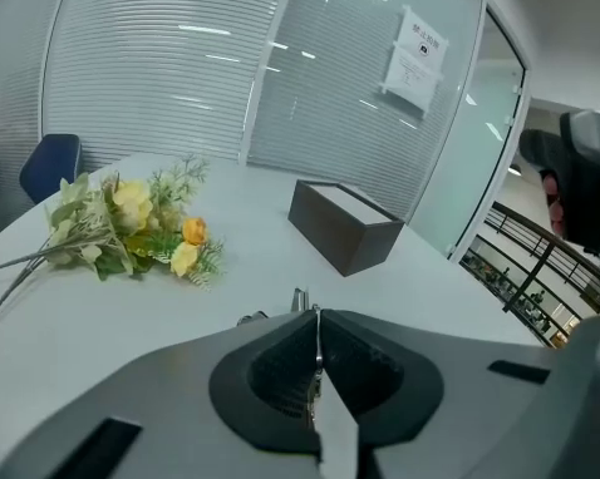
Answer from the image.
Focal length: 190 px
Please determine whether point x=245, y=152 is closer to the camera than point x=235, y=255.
No
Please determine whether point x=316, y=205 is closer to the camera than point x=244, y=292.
No
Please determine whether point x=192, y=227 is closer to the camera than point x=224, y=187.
Yes
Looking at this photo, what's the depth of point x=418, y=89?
~67.4cm
